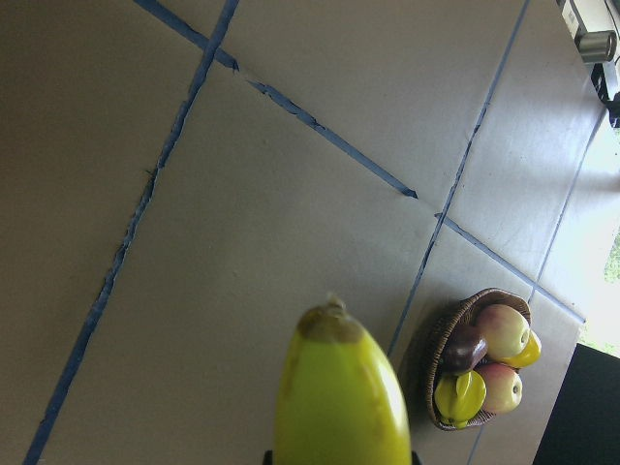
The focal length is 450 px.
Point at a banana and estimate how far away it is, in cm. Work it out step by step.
Position in the image: (341, 414)
Edges: (280, 381), (397, 381)
Span in the image = 397 - 280 = 117 px
True span ≈ 3.4 cm
Distance from the camera = focal length * true span / span in the image = 450 * 3.4 / 117 = 13.1 cm
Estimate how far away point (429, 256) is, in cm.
62.5
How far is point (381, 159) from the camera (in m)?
0.516
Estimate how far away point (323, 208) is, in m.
0.474
